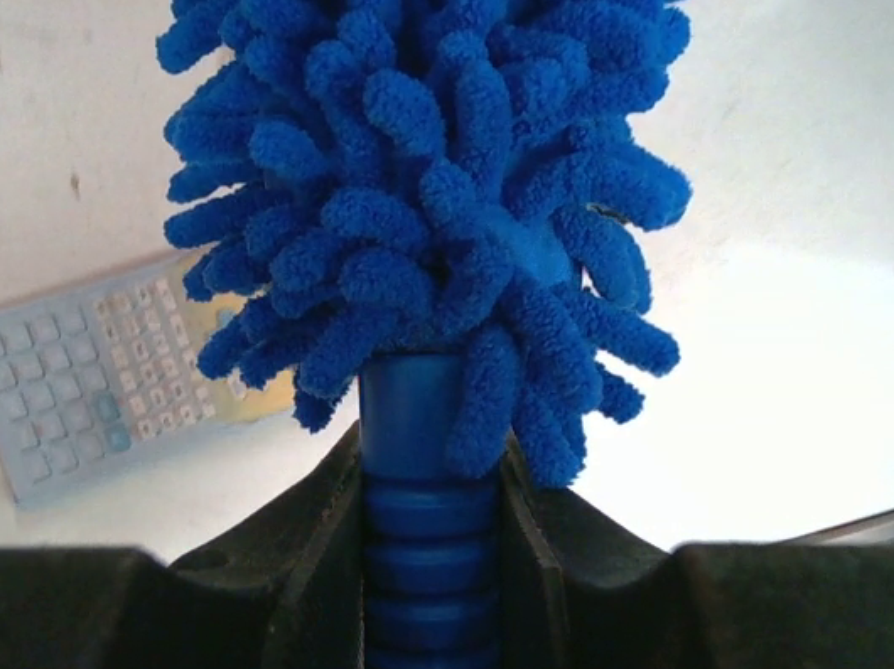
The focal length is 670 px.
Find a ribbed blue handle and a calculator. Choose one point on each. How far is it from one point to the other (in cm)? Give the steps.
Ribbed blue handle: pixel (432, 651), depth ≈ 10.3 cm
Calculator: pixel (91, 386), depth ≈ 27.0 cm
Offset in the image plane ≈ 14.5 cm
Depth offset = 27.0 - 10.3 = 16.7 cm
Straight-line distance = √(offset in the image plane² + depth offset²) = √(14.5² + 16.7²) = 22.1 cm
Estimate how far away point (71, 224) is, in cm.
28.9
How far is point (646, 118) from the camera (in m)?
0.36
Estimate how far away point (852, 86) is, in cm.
39.4
